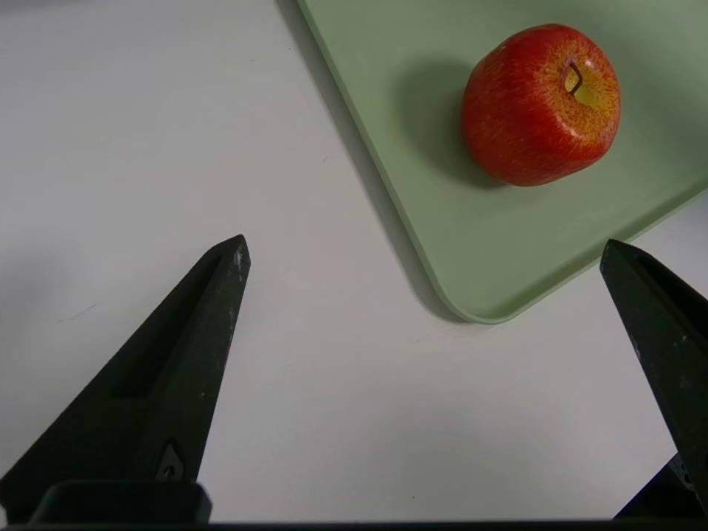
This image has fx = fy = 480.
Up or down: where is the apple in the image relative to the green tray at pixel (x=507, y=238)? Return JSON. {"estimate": "up"}
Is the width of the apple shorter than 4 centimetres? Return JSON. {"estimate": false}
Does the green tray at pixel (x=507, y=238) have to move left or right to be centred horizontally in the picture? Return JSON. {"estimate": "left"}
